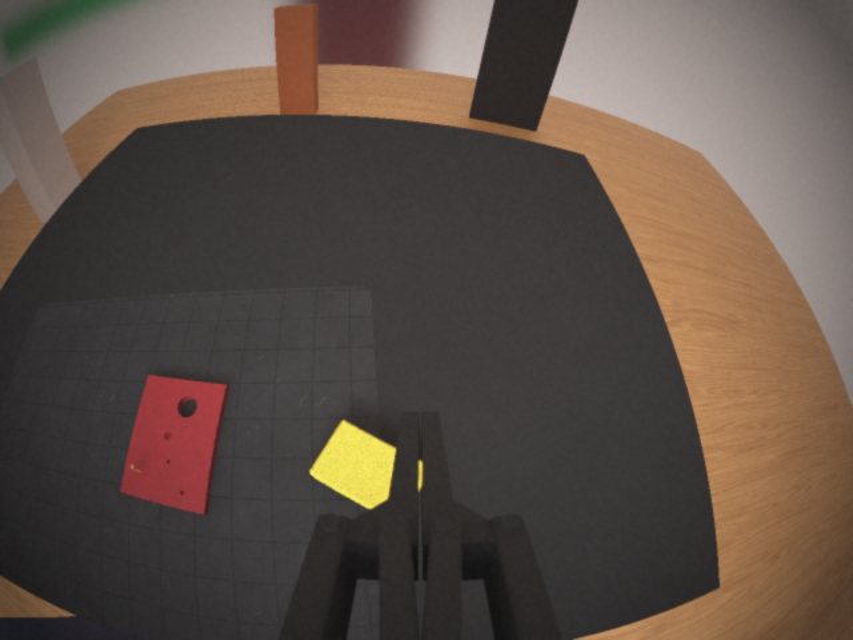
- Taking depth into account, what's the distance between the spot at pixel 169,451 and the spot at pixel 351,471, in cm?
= 19.3
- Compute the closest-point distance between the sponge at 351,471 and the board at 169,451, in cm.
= 10.5
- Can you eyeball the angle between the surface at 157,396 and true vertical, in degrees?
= 90
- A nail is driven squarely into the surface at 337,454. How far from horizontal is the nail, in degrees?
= 90
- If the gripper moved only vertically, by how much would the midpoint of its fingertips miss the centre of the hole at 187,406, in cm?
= 23.3
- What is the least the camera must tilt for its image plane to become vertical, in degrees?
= 54
